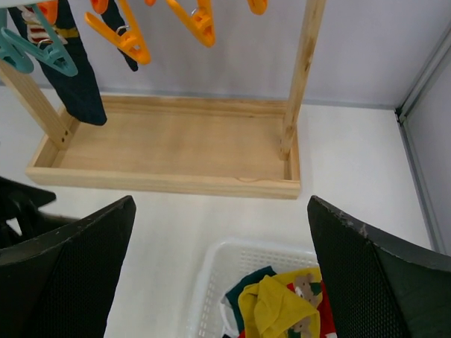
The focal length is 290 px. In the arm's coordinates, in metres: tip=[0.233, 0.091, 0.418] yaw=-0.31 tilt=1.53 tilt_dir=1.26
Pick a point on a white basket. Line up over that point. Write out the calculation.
White basket: pixel (231, 259)
Spot straight below the gripper: (233, 322)
Gap right in the image ≈ -0.001 m
Gap up in the image ≈ 0.085 m
Image right, in the arm's axes = (cos(yaw), sin(yaw)) = (cos(-0.31), sin(-0.31)) = (0.952, -0.305)
Image up, in the arm's axes = (-sin(yaw), cos(yaw)) = (0.305, 0.952)
Move = gap right × image right + gap up × image up = -0.001 × (0.952, -0.305) + 0.085 × (0.305, 0.952) = (0.025, 0.081) m
New position = tip + move = (0.233, 0.091) + (0.025, 0.081) = (0.258, 0.172) m
Length of the move = √(0.025² + 0.081²) = 0.085 m
Lined up to begin with (within 0.02 m)? 0.085 ≥ 0.02, so no
